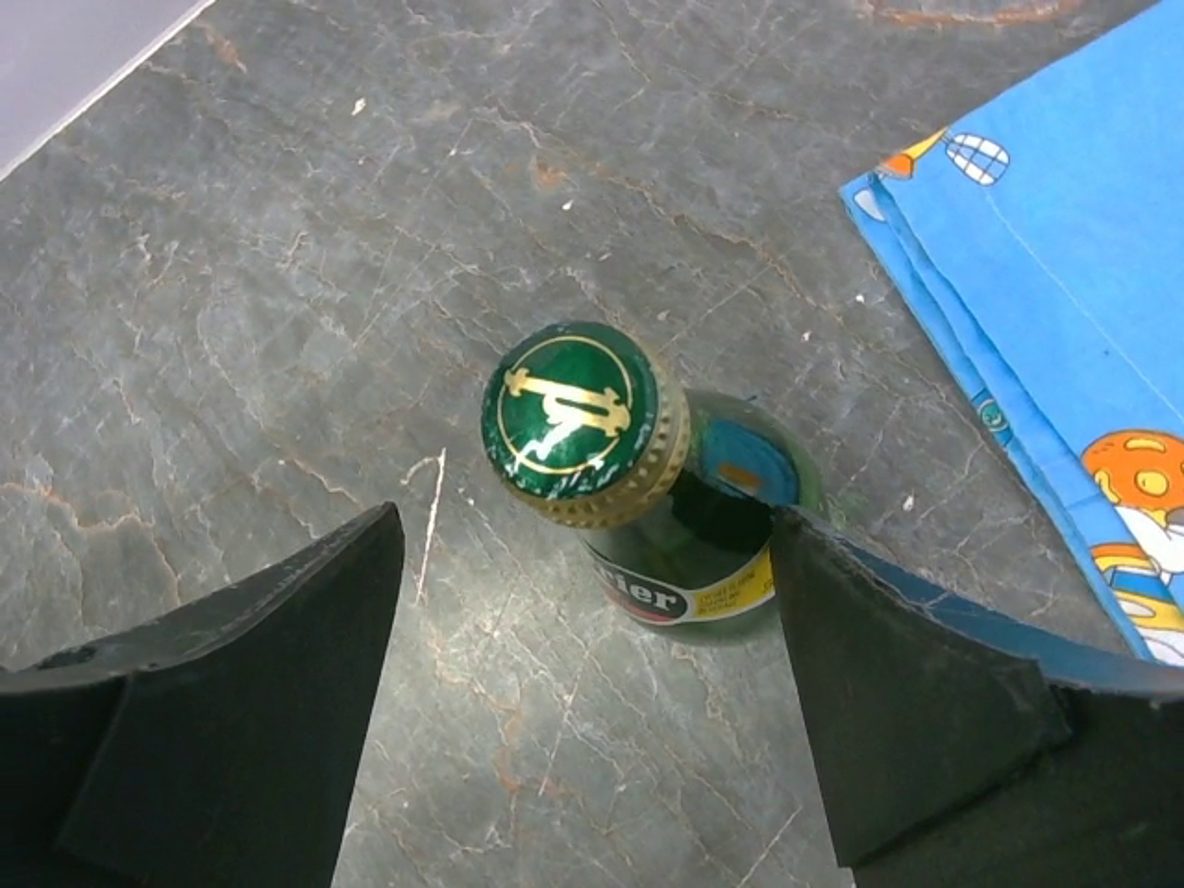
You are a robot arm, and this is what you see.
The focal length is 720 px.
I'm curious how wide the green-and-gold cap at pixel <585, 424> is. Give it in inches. I'd say 1.1 in.
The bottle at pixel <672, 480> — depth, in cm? Depth: 10.2 cm.
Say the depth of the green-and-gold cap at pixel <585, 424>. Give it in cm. It's 9.3 cm away.
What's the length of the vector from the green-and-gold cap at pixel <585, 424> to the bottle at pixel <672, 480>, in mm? approx 17 mm
